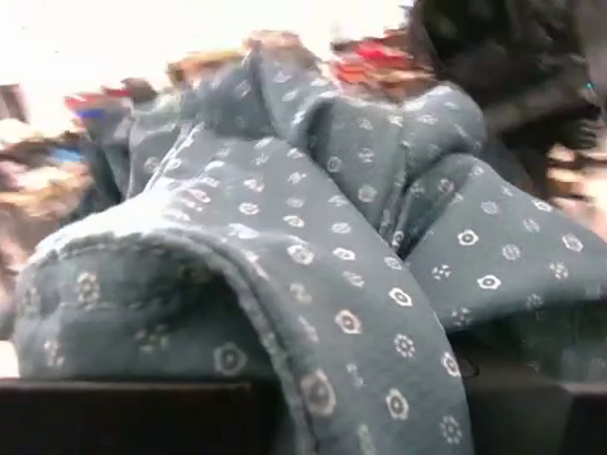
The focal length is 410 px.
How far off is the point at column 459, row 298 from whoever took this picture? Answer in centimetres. It's 8.4 cm away.
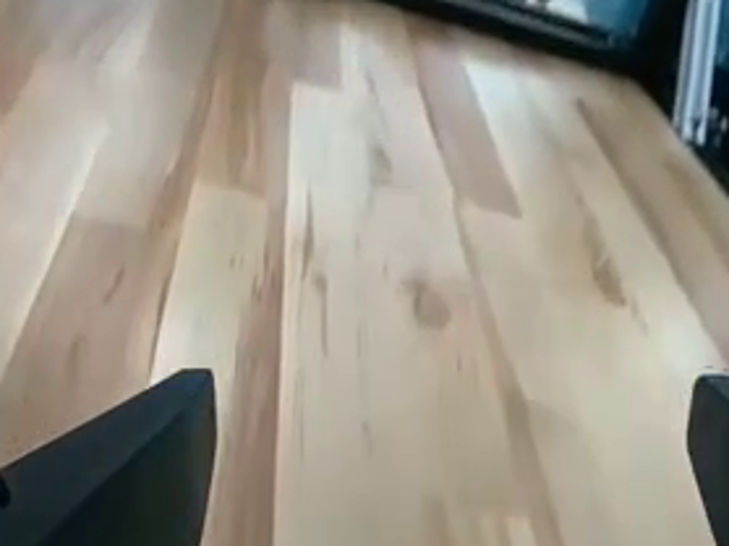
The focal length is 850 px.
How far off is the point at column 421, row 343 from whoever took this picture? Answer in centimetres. It's 32.3 cm away.
